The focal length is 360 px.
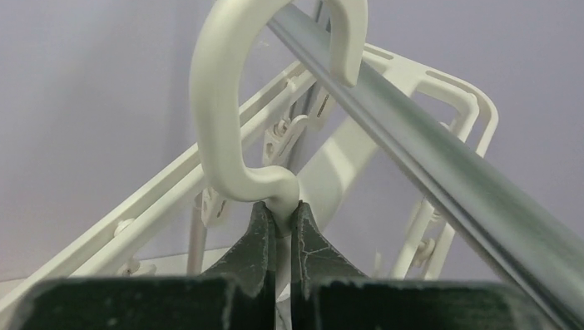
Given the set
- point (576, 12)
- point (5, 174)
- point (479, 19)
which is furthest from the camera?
point (5, 174)

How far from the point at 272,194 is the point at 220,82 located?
0.159 ft

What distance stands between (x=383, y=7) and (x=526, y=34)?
18.1 centimetres

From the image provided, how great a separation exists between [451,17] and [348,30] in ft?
1.14

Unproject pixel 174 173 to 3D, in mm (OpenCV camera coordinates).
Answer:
(-57, 4, 172)

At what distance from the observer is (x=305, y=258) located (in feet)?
0.29

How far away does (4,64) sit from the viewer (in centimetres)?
41.8

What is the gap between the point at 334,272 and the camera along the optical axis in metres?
0.08

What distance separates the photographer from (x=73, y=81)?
0.46 m

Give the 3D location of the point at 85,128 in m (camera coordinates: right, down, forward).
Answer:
(-0.290, -0.051, 0.499)

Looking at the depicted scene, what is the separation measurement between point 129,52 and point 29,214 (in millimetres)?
302

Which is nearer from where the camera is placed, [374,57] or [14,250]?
[374,57]

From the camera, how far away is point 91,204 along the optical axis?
57.4cm

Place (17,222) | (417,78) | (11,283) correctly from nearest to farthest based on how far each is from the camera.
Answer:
(417,78), (17,222), (11,283)

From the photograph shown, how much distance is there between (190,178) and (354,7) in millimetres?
110

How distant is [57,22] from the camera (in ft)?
1.36

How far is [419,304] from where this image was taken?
0.03 m

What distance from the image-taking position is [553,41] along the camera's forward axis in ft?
1.04

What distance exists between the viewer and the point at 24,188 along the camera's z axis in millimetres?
513

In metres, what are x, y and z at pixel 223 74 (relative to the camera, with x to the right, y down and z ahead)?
(-0.015, -0.020, 0.080)

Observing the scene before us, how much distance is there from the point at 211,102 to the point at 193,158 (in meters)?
0.10

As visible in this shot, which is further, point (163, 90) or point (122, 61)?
point (163, 90)
